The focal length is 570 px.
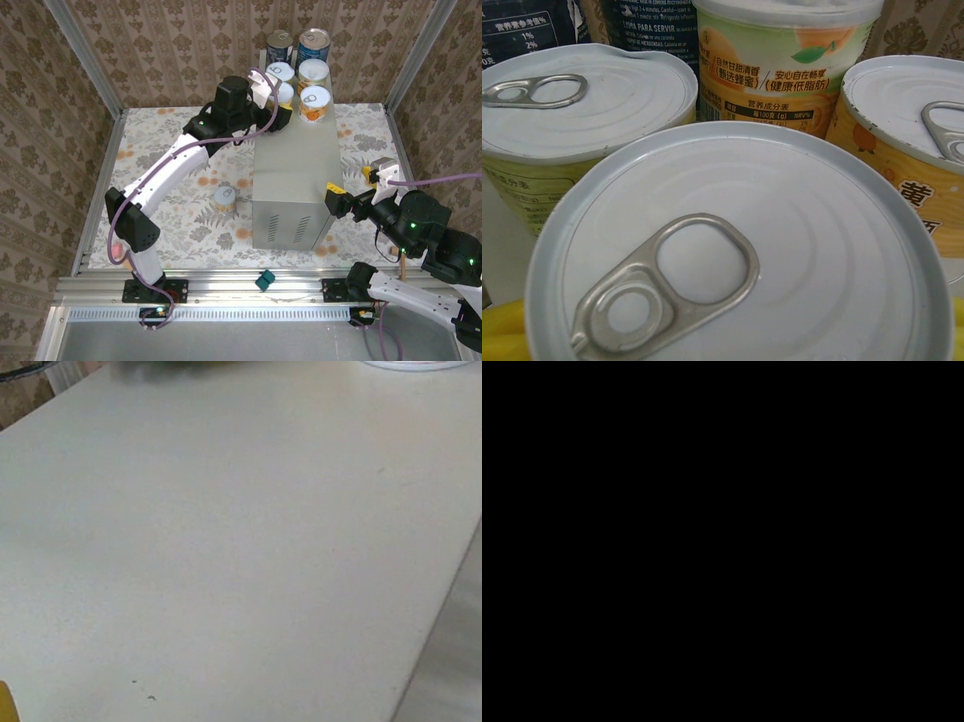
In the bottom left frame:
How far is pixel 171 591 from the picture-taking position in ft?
0.559

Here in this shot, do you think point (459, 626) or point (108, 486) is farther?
point (108, 486)

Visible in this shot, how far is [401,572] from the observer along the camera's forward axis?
0.519 feet

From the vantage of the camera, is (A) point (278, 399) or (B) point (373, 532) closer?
(B) point (373, 532)

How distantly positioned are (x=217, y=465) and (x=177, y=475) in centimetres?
1.6

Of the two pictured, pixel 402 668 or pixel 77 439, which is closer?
pixel 402 668

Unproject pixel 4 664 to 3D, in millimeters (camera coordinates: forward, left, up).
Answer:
(162, 63, -33)

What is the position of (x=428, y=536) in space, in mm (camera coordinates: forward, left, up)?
(166, -56, 2)

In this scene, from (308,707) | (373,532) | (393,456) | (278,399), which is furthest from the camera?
(278,399)

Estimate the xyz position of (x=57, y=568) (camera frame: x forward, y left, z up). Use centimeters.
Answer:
(18.7, 5.8, -0.8)

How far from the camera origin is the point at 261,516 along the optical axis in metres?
0.187

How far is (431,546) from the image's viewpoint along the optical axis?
163 millimetres

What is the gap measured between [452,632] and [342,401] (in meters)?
0.108

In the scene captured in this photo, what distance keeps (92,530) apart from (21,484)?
49mm

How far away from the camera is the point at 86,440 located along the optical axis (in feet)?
0.799

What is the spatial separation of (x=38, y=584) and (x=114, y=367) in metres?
0.151

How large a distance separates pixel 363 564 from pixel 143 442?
11.3cm

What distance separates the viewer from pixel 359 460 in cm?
20.0

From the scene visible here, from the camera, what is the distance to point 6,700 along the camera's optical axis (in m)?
0.099

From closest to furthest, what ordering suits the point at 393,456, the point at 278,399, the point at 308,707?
the point at 308,707, the point at 393,456, the point at 278,399

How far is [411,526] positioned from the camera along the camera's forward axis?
170 millimetres

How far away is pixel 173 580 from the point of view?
0.570 feet

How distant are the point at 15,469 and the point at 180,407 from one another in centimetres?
7.3
